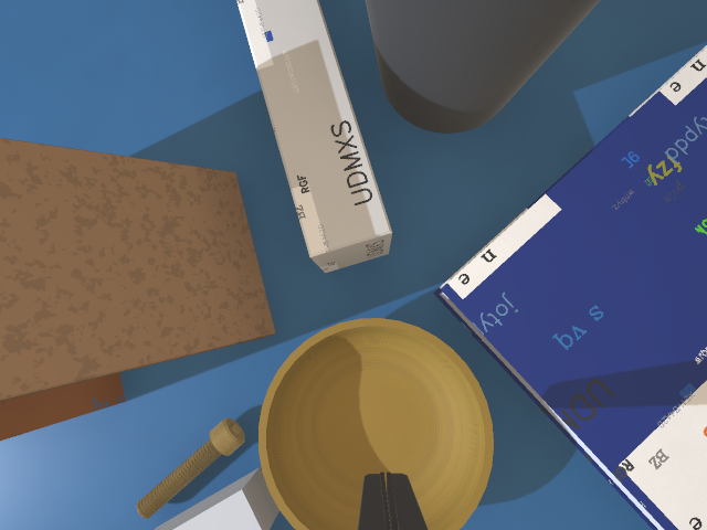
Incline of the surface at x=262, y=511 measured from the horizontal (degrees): 90
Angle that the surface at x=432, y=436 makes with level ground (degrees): 11
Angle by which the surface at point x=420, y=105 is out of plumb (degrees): 7
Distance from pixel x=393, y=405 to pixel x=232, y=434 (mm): 64
